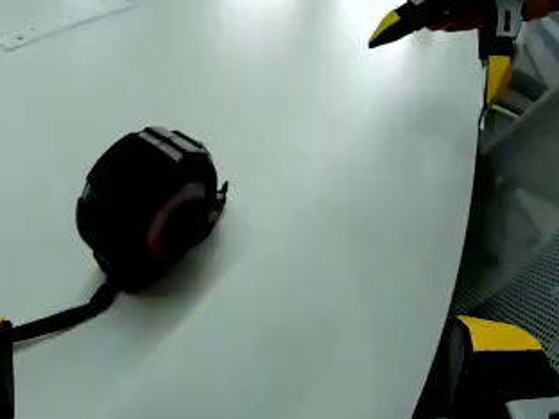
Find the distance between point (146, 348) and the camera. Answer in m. 0.199 meters
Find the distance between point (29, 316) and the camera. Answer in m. 0.190 meters
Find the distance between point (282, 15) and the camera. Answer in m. 0.639 meters
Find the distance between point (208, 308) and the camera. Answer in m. 0.227 meters
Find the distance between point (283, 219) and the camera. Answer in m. 0.291 meters
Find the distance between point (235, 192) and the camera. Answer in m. 0.300 meters
